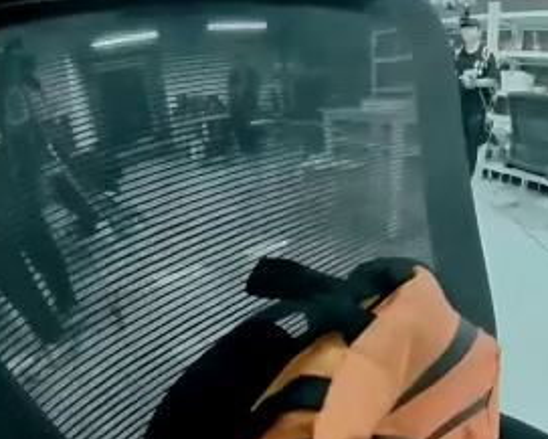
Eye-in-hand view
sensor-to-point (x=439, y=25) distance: 0.30 metres
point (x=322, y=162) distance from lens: 0.27 metres
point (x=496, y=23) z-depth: 2.65 metres
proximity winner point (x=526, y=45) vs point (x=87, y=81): point (x=87, y=81)
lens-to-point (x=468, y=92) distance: 2.55 metres
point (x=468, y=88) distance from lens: 2.53 metres
